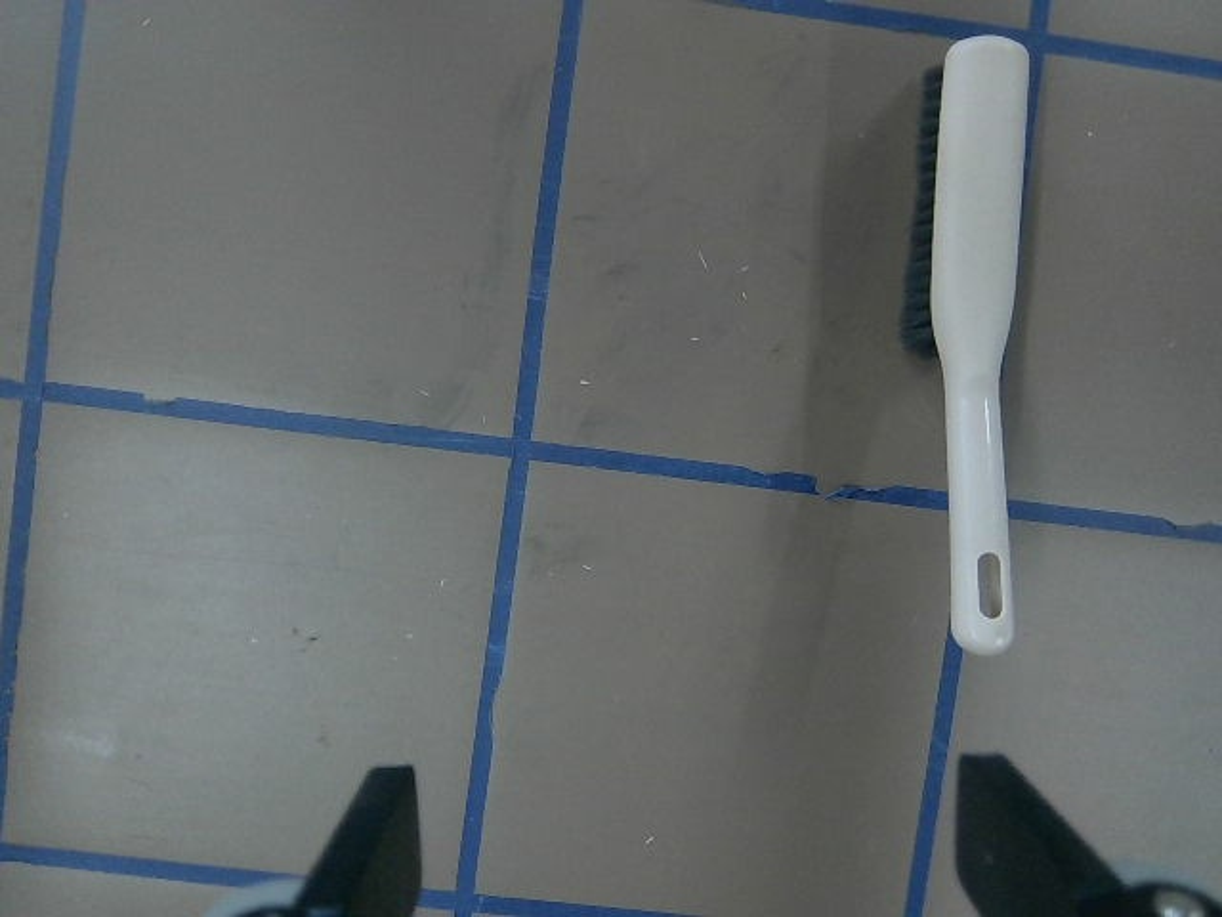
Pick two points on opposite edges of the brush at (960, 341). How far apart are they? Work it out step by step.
Physical size ~ 26.7 cm
Edges: (953, 634), (969, 38)
Size in the image = sqrt((969 - 953)**2 + (634 - 38)**2) = 596 px
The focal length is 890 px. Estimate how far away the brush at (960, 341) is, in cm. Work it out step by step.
Distance = focal length * physical size / size in the image = 890 * 26.7 / 596 = 39.9 cm
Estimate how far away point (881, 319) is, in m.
0.455
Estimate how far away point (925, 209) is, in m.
0.451
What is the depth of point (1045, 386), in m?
0.460
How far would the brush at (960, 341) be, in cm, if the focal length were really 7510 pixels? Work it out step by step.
Distance = focal length * physical size / size in the image = 7510 * 26.7 / 596 = 336.4 cm
